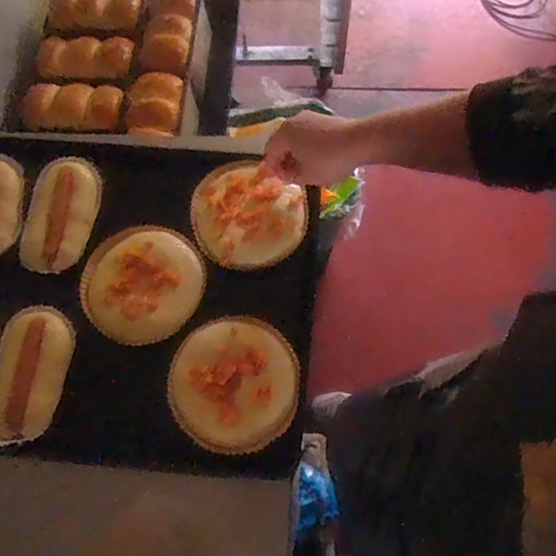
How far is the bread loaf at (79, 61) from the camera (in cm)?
98.7
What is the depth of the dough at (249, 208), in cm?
63.0
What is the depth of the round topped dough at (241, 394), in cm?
56.2
